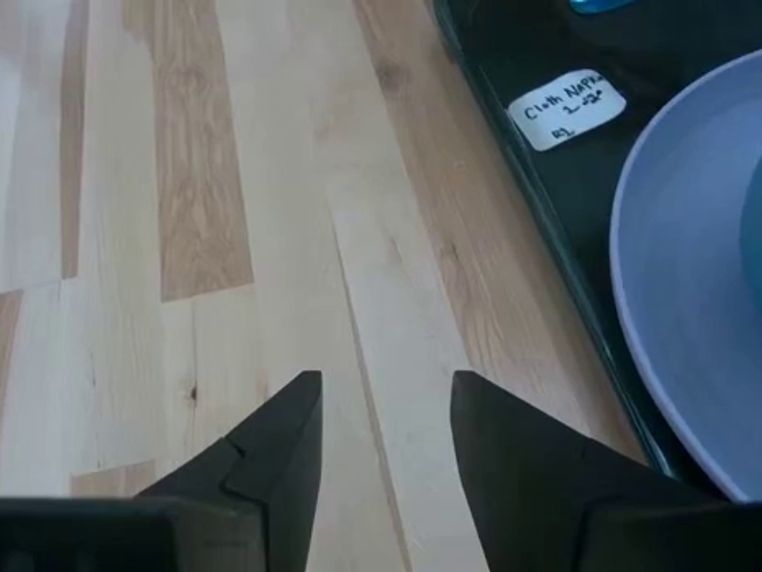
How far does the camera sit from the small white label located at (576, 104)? Looking through the camera, the small white label located at (576, 104) is about 10.6 in away.
